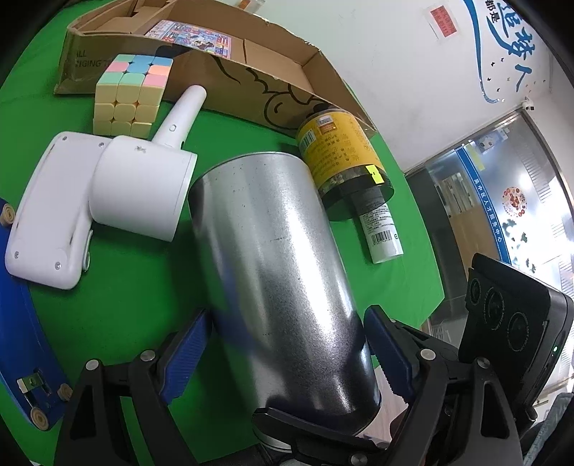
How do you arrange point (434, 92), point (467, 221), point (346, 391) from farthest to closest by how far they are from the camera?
point (467, 221)
point (434, 92)
point (346, 391)

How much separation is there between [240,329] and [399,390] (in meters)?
0.071

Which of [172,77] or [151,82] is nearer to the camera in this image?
[151,82]

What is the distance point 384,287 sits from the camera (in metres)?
0.242

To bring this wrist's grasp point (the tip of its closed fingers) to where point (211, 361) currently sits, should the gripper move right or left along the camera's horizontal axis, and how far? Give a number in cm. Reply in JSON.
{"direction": "left", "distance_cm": 4.3}

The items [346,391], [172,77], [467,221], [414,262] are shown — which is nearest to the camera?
[346,391]

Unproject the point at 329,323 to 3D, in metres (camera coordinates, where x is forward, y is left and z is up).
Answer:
(0.090, -0.019, -0.033)

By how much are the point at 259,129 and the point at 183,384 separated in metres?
0.228

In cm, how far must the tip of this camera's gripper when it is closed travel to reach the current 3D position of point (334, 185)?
10.4

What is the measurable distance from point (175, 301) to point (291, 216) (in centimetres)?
8.0

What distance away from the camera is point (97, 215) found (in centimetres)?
8.1

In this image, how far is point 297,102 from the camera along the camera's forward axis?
0.187 meters

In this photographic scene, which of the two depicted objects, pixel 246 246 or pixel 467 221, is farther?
pixel 467 221

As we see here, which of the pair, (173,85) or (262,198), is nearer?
(262,198)

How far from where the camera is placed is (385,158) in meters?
0.453

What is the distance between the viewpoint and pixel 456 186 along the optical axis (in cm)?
198.6

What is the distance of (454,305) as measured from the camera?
2011mm

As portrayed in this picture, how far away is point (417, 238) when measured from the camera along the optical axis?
38.0cm

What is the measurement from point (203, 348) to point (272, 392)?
39 millimetres

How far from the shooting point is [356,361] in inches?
3.57

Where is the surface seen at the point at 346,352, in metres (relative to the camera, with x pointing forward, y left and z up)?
(0.089, -0.027, -0.047)

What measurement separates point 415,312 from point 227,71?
36.8 cm

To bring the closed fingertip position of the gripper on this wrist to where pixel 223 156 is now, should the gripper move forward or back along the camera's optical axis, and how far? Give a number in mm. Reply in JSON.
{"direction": "forward", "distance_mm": 39}

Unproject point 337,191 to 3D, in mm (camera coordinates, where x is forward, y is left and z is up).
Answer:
(175, -42, 46)

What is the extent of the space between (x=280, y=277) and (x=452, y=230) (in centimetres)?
280.1

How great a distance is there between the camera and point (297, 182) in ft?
0.349

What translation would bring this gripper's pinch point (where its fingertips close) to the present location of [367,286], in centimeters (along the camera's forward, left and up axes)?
(9.1, -8.7, -0.7)
